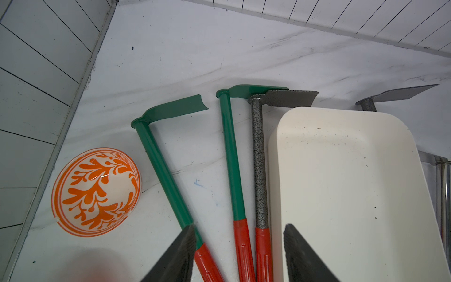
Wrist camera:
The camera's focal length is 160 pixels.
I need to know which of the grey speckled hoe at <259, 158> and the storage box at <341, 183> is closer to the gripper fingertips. The grey speckled hoe sits closer.
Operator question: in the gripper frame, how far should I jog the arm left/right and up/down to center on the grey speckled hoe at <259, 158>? Go 2.0 inches right and 2.8 inches down.
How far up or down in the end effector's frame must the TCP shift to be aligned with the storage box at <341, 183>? Move 5.0 inches down.
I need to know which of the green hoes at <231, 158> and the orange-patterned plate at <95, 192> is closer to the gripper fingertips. The green hoes sit closer.
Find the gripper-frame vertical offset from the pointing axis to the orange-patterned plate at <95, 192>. The gripper should go 3.7 inches down.
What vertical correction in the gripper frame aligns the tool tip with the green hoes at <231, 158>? It's 2.6 inches down.
